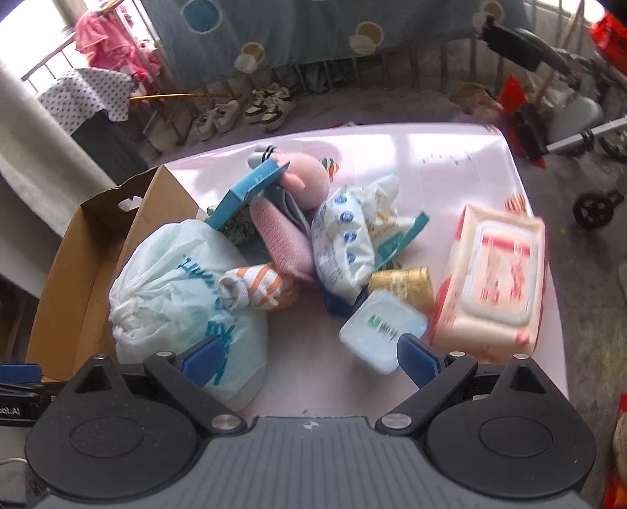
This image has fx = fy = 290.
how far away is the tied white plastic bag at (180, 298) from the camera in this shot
approximately 24.3 cm
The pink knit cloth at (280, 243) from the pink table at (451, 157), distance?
approximately 30.4 cm
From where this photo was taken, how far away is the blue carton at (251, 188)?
approximately 28.6 cm
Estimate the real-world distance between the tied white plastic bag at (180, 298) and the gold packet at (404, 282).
approximately 22.5 cm
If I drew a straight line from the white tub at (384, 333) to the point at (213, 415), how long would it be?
approximately 21.8 cm
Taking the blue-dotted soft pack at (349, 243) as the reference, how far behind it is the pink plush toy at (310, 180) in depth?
approximately 6.7 cm
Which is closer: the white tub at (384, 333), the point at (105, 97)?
the white tub at (384, 333)
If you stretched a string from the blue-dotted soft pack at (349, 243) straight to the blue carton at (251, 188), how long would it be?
approximately 11.3 cm
